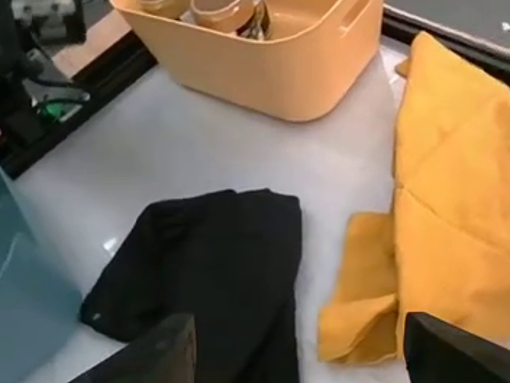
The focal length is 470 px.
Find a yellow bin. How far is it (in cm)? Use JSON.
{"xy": [286, 76], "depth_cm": 42.4}
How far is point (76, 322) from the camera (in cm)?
44.2
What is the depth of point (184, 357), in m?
0.092
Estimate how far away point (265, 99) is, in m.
0.476
